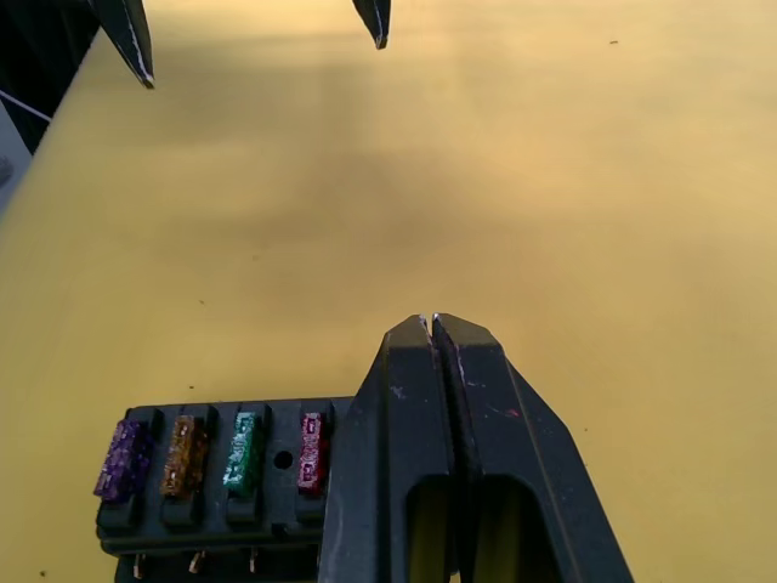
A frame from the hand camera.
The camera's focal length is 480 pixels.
Input: Turned upside down by a half turn, would the image show the purple fuse at (x=128, y=460) in its right half?
Output: Yes.
Input: If the left and right halves of the photo were swapped, would the purple fuse at (x=128, y=460) end up in the left half?
Output: No.
